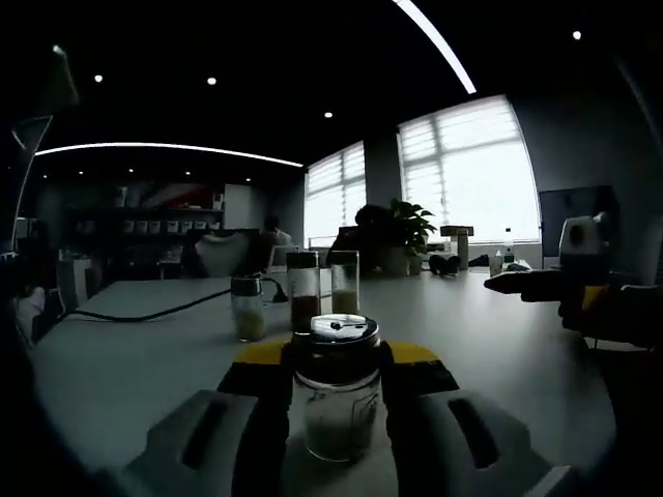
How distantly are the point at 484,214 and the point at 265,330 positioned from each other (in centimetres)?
240.6

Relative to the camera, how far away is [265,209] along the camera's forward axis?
5.149 metres

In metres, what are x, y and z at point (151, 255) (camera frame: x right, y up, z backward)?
(-3.755, -0.158, -3.164)

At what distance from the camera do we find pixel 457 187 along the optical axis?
7.171 feet

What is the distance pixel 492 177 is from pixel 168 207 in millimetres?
5610

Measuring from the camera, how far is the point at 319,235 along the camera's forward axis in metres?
4.077

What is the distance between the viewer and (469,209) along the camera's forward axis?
6.832 feet

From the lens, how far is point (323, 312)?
420 mm

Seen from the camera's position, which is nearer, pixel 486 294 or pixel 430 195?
pixel 486 294

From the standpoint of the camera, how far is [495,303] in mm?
376

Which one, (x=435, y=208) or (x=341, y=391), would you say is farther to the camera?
(x=435, y=208)

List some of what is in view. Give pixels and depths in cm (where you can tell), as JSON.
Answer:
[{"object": "seasoning bottle", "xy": [335, 404], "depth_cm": 8.4}, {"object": "dark cable", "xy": [156, 315]}]

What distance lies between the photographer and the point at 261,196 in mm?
5105

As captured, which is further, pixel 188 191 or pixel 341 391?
pixel 188 191

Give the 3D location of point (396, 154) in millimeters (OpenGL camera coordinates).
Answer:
(794, 1283, -2753)

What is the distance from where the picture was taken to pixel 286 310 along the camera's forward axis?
427mm

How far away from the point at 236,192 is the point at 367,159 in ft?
10.770

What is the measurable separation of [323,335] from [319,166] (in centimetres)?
438.2
